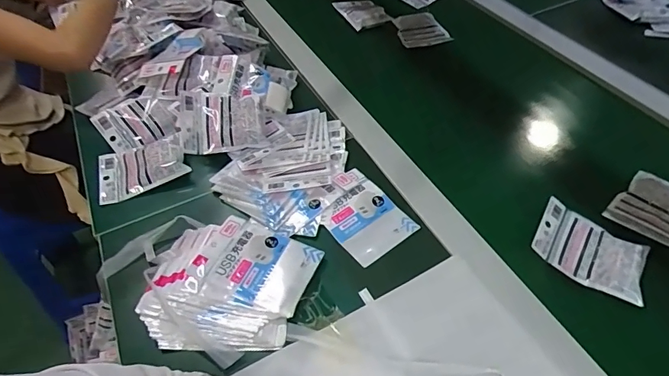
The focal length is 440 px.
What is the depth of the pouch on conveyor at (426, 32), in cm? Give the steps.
Endpoints: (392, 21), (452, 39)
Physical size ≈ 13.2 cm
Apparent size = sqrt((452 - 392)^2 + (39 - 21)^2) = 63 px
Depth = focal length * physical size / apparent size = 440 * 13.2 / 63 = 92.2 cm
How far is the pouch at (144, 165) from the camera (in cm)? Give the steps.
Endpoints: (98, 195), (191, 168)
Physical size ≈ 14.6 cm
Apparent size = sqrt((191 - 98)^2 + (195 - 168)^2) = 97 px
Depth = focal length * physical size / apparent size = 440 * 14.6 / 97 = 66.2 cm
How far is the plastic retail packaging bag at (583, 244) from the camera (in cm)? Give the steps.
Endpoints: (530, 244), (643, 303)
Physical size ≈ 15.8 cm
Apparent size = sqrt((643 - 530)^2 + (303 - 244)^2) = 127 px
Depth = focal length * physical size / apparent size = 440 * 15.8 / 127 = 54.7 cm
